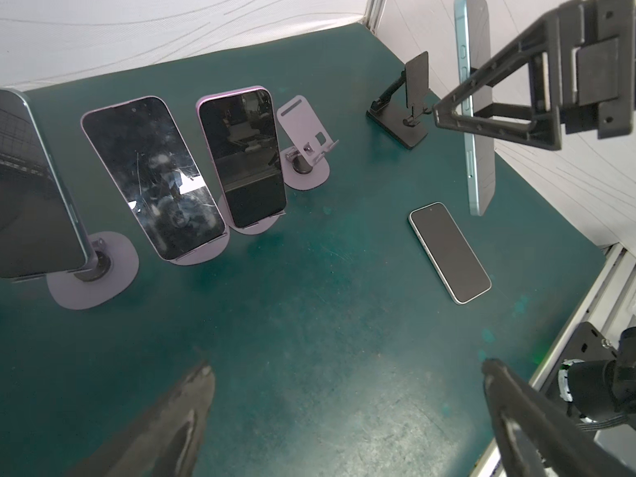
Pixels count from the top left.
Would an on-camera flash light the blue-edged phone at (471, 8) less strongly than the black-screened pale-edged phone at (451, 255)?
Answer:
no
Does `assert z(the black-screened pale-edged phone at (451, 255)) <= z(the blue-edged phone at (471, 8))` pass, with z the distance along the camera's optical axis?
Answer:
no
